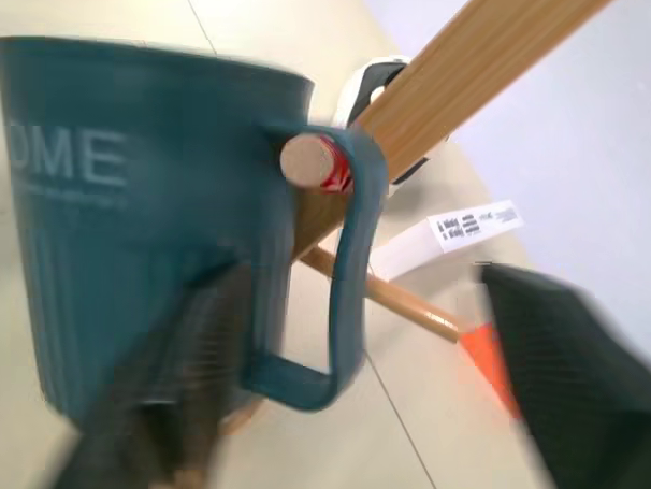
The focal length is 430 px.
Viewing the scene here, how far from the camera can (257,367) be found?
0.11 m

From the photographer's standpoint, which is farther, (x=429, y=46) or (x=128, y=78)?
(x=429, y=46)

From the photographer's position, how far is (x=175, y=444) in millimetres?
62

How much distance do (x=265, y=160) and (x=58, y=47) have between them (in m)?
0.05

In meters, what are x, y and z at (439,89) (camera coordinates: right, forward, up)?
(0.031, 0.117, 0.042)

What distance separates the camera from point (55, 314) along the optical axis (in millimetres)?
103

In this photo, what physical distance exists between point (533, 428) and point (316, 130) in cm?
7.4

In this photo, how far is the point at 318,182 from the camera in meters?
0.10

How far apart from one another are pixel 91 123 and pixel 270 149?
0.125 feet

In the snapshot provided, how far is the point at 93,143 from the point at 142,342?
4.2 centimetres

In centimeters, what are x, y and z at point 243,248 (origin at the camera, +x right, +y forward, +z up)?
(-2.0, 10.1, -0.1)

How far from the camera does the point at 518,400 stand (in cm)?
8.4

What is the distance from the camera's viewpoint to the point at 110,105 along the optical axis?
0.266ft

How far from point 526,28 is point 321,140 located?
0.06 metres

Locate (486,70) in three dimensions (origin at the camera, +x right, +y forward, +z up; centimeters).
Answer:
(4.2, 11.1, 4.6)

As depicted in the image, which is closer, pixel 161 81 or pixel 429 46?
pixel 161 81

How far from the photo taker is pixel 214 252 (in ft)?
0.32

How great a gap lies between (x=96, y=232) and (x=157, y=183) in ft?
0.06

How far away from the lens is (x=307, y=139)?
0.09 meters

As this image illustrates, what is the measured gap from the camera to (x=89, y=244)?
91mm
